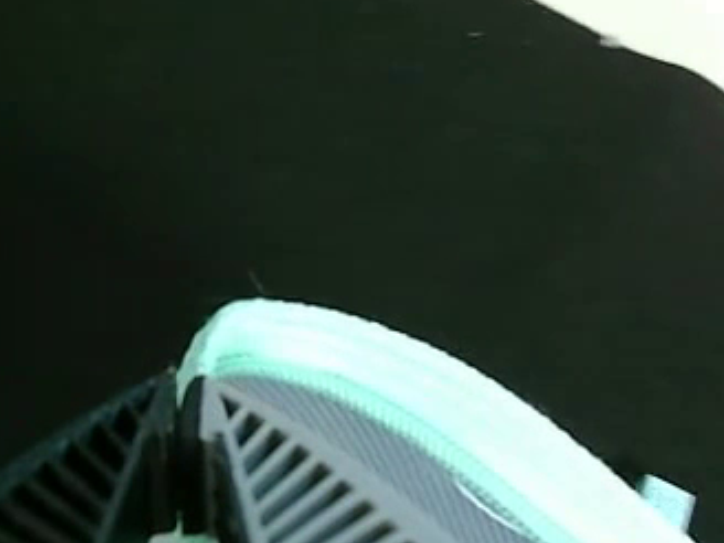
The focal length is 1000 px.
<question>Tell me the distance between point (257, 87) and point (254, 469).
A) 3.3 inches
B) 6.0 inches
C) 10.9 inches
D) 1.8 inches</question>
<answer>C</answer>
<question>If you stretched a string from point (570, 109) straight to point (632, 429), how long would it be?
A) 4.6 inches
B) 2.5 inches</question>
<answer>A</answer>
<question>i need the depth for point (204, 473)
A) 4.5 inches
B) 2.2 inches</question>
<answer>A</answer>
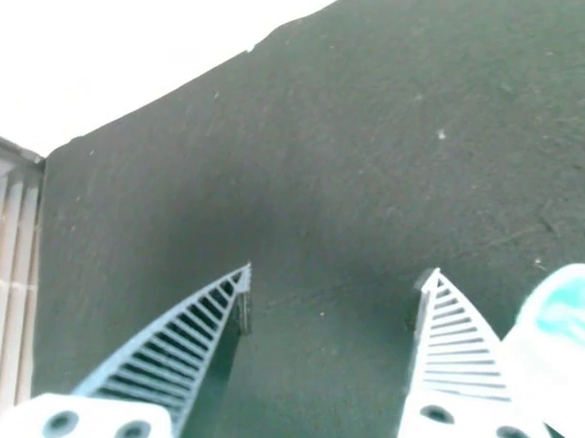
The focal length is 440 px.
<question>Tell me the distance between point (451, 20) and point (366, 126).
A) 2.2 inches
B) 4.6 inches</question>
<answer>B</answer>
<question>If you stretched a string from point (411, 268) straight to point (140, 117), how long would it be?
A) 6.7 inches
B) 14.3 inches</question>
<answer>B</answer>
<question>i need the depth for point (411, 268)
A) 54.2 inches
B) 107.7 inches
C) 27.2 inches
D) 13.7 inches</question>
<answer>D</answer>
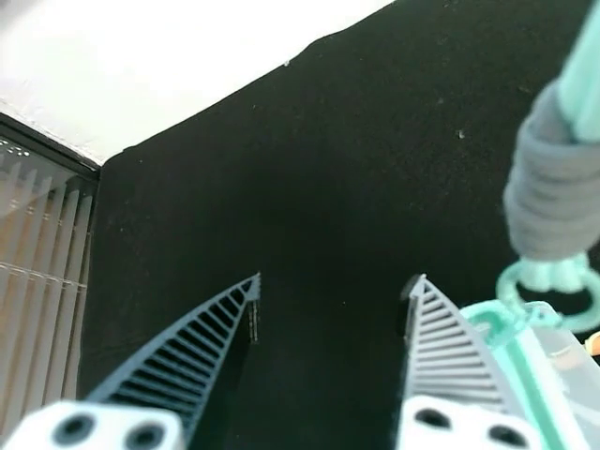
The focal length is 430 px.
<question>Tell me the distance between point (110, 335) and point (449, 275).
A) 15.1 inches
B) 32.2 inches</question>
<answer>A</answer>
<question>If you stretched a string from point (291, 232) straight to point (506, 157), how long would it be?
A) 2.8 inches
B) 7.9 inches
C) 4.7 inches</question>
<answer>B</answer>
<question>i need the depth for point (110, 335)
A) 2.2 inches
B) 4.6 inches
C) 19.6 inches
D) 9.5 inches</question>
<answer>C</answer>
